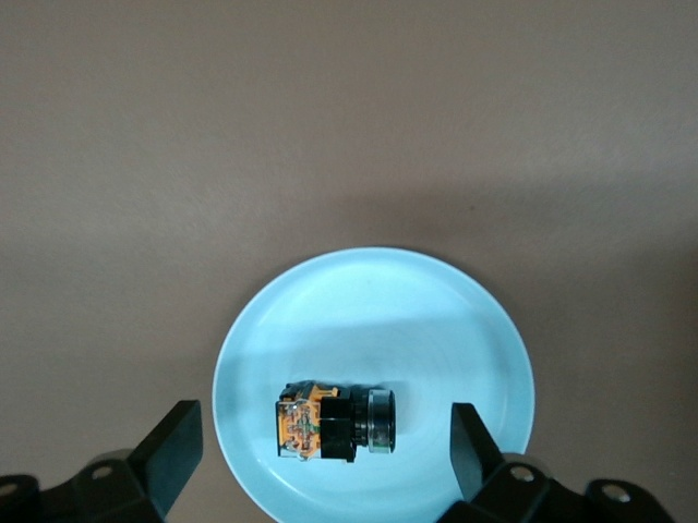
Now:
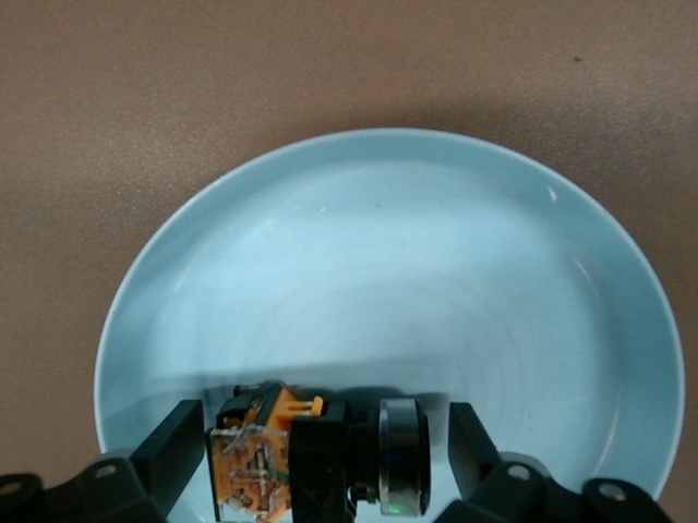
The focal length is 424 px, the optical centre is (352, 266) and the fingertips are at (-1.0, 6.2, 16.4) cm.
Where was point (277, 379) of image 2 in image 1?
[311, 379]
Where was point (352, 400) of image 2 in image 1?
[354, 390]
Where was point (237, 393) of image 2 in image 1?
[288, 386]
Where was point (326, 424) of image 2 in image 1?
[339, 400]
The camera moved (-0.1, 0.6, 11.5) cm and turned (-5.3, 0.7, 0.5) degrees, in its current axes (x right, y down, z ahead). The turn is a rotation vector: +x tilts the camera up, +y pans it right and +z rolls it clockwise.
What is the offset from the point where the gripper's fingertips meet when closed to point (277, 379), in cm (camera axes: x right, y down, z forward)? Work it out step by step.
In image 1: (311, 379)
Lens distortion: small
Without the rotation = (311, 379) rotated by (5.3, -0.7, -0.5) degrees = (307, 338)
Shift in y = 338 - 379 = -41 px
Pixels from centre = 338 - 266 = 72 px
Depth = (focal length * move down - pixels from centre * move ahead) / shift = (424 * 0.6 - 72 * 11.5) / (-41) = (254.4 - 828) / (-41) = -573.6 / (-41) = 14.0 cm
Right of the camera = (x - centre x) * depth / focal length = (277 - 352) * 14.0 / 424 = -2.5 cm
Down from the camera = (y - centre y) * depth / focal length = (379 - 266) * 14.0 / 424 = 3.7 cm
From the fingertips = (right, down, depth) - fingertips = (-2.5, 3.7, 14.0) - (-1.0, 6.2, 16.4) = (-1.5, -2.5, -2.4) cm
Between the fingers? no
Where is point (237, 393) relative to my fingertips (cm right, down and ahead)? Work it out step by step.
In image 1: (288, 386)
Lens distortion: small
Without the rotation = (288, 386) rotated by (5.3, -0.7, -0.5) degrees = (285, 345)
Shift in x = 285 - 237 = 48 px
Pixels from centre = 285 - 352 = -67 px
Depth = (focal length * move right - pixels from centre * move ahead) / shift = (424 * (-0.1) - (-67) * 11.5) / 48 = (-42.4 - (-770.5)) / 48 = 728.1 / 48 = 15.2 cm
Right of the camera = (x - centre x) * depth / focal length = (237 - 352) * 15.2 / 424 = -4.1 cm
Down from the camera = (y - centre y) * depth / focal length = (393 - 266) * 15.2 / 424 = 4.6 cm
From the fingertips = (right, down, depth) - fingertips = (-4.1, 4.6, 15.2) - (-1.0, 6.2, 16.4) = (-3.1, -1.6, -1.2) cm
Between the fingers? maybe
